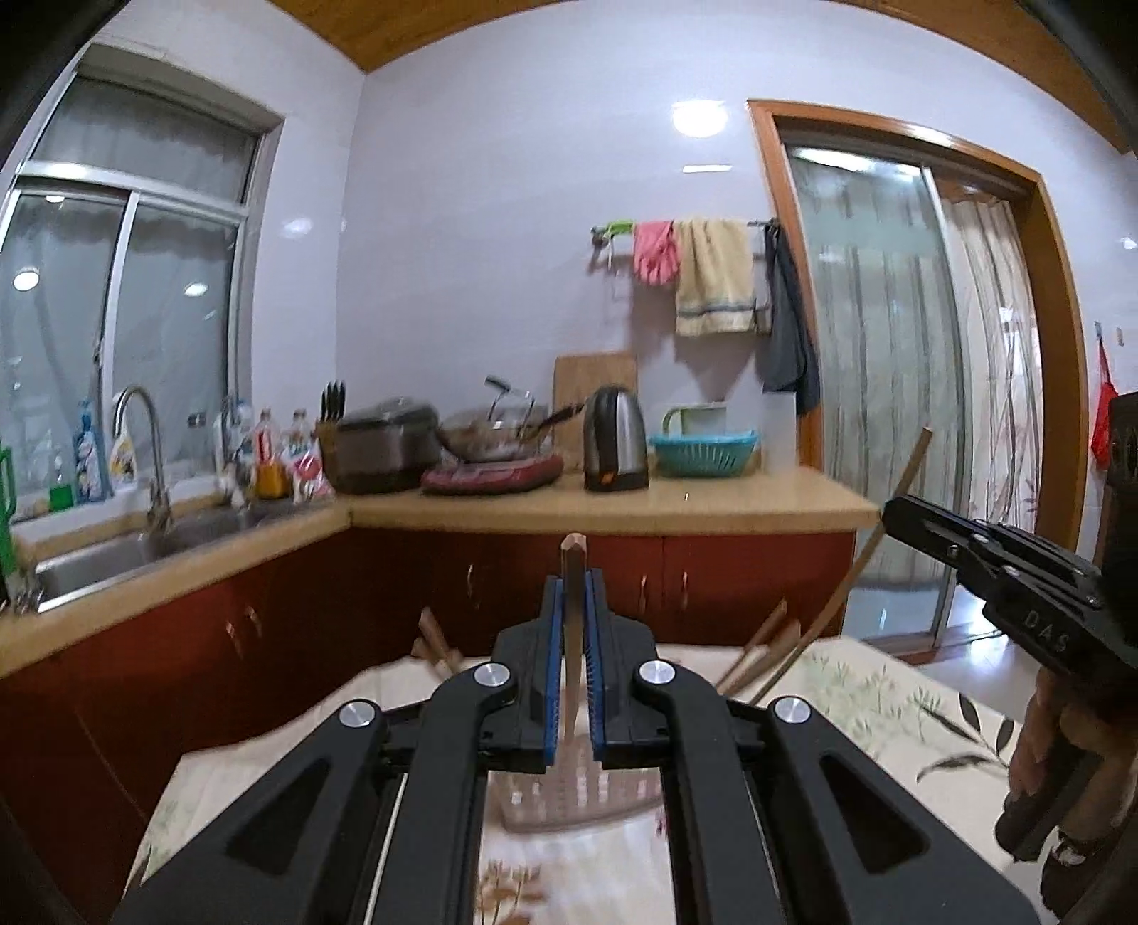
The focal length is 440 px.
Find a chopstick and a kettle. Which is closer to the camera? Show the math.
Chopstick: at (879, 534), depth ≈ 15.8 cm
Kettle: at (614, 422), depth ≈ 91.1 cm
Compare the depths: 15.8 < 91.1
Closer to the camera: chopstick
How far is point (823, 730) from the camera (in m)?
0.057
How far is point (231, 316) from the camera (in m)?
1.127
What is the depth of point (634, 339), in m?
1.269
